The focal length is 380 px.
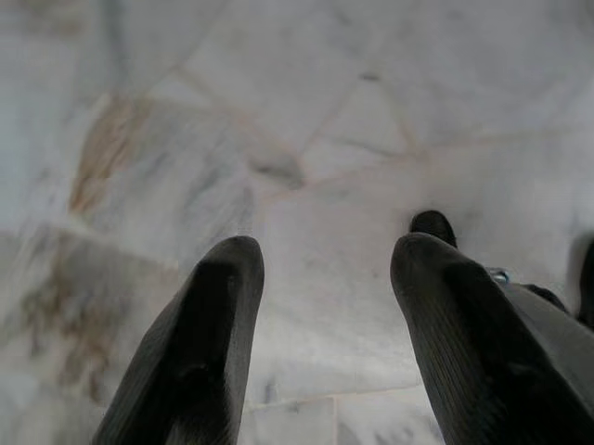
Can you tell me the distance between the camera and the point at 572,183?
623mm

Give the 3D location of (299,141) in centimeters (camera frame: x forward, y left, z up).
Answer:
(71.4, 0.5, 15.6)

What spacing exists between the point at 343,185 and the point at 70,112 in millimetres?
650

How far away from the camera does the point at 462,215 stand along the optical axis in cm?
65.0

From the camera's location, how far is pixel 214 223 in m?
0.746

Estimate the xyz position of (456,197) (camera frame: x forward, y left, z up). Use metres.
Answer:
(0.653, -0.266, 0.045)

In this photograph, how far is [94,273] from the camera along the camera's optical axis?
0.827 metres

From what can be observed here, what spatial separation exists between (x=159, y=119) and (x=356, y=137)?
1.405 ft

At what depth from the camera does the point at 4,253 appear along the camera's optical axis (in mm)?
868

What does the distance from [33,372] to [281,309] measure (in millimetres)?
612

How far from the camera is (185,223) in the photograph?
2.509 ft

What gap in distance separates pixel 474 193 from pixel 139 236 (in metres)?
0.662

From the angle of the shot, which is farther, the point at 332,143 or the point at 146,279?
the point at 146,279

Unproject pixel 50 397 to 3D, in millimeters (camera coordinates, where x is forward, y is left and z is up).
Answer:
(844, 565, -388)

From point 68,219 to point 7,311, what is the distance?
0.262 metres

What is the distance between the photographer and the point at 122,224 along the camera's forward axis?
0.811 m

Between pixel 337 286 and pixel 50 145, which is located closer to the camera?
pixel 337 286

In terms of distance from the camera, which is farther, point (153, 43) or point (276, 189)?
point (153, 43)

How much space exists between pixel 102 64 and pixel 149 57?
116 millimetres

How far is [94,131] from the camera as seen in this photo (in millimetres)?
837

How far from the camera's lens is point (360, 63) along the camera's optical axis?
69.8cm
